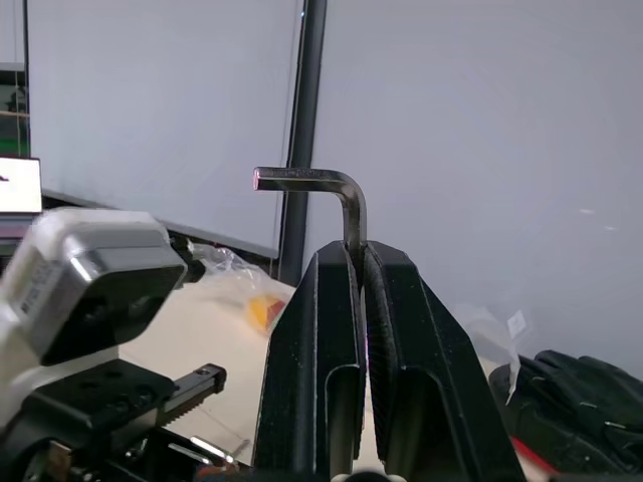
[request] Checking: how far is pixel (395,334) from my camera right now, in centimeters?
[reply] Approximately 6.3 cm.
[request] If you measured from the camera, would pixel (176,278) or the loose hex key @ (316,186) be closer?
[reply] The loose hex key @ (316,186), by the look of it.
[request] From where the camera is, is pixel (565,425) the more distant one compared to pixel (401,315)?
[reply] yes
[request] Find out if pixel (68,426) is farther than 6 cm from the camera
[reply] yes
[request] How much distance separates the camera from pixel (565,439), in centimeters?
[reply] Looks like 38.1 cm.
[request] Depth reading at pixel (277,356), in centimeters?
[reply] Somewhere near 6.3 cm.
